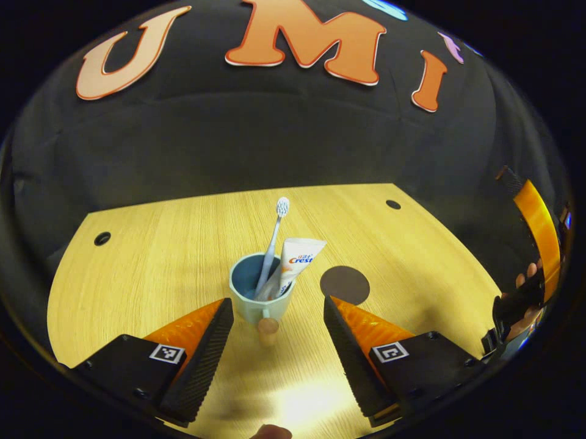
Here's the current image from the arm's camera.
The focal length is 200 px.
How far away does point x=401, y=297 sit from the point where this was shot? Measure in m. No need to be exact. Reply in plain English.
Estimated at 0.34 meters.
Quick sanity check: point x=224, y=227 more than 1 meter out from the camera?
no
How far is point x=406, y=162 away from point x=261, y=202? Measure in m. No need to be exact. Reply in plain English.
About 0.58 meters.
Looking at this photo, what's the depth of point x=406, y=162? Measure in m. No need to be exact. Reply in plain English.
Estimated at 0.65 meters.
